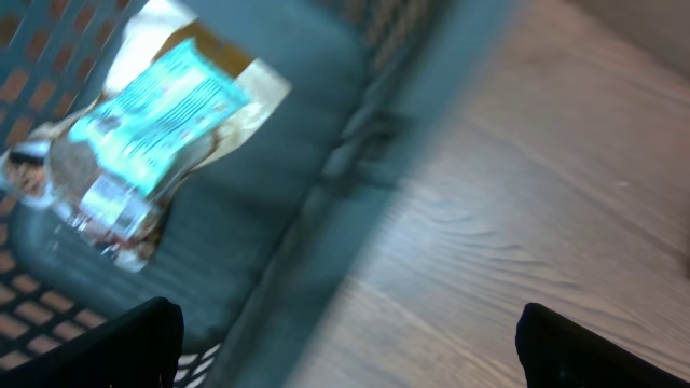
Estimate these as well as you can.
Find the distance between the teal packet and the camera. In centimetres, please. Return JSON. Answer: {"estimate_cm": 31.1}
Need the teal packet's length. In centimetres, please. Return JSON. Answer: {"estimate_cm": 13.2}
